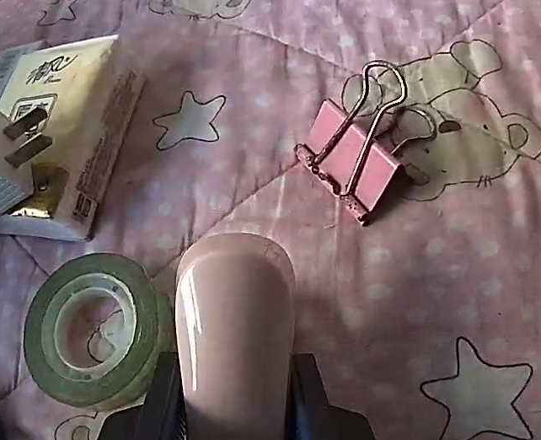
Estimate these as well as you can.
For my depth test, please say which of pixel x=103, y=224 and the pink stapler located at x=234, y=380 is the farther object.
Pixel x=103, y=224 is deeper.
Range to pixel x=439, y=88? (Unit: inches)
Pixel x=439, y=88 sits about 6.2 inches away.
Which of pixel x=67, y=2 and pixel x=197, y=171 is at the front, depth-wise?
Pretty sure it's pixel x=197, y=171.
